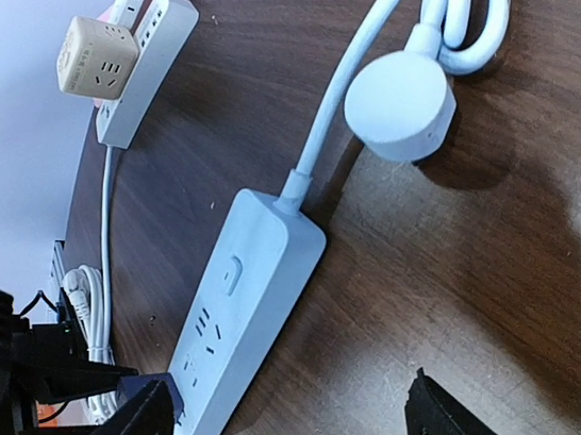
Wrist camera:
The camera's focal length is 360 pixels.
If the items were listed from top to bottom as they appear in the image, would the beige cube plug come before the white power strip socket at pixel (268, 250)?
Answer: yes
In a list sorted by decreasing x-coordinate, would an object exactly at the image centre come before or after the beige cube plug?
Answer: before
Suppose something hits the beige cube plug on the side opposite the white power strip socket. Does the beige cube plug move right or left in the image?
Answer: right
Suppose the image is a map with north at the bottom. Is the beige cube plug north of the white power strip socket?
Answer: no
If a depth map placed the beige cube plug at the distance where the white power strip socket really is, would the mapped distance for the beige cube plug be too high or too low?
Answer: too low
